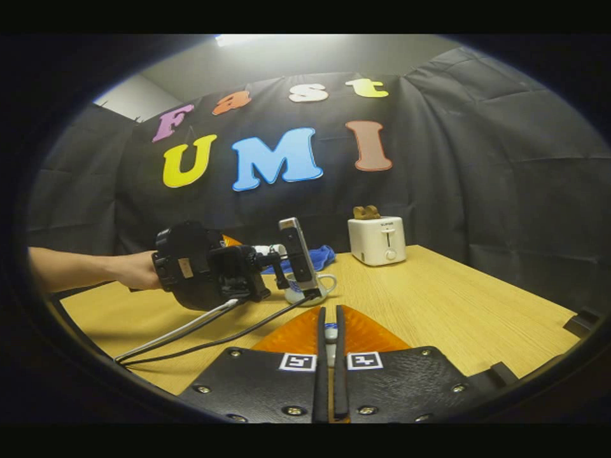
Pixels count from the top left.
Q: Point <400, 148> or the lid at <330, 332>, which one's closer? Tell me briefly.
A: Should be the lid at <330, 332>.
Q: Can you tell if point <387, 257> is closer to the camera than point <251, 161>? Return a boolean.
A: true
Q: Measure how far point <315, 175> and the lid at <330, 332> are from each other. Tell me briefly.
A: Around 704 millimetres, point to point.
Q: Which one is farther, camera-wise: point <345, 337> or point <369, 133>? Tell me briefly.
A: Point <369, 133> is the more distant one.
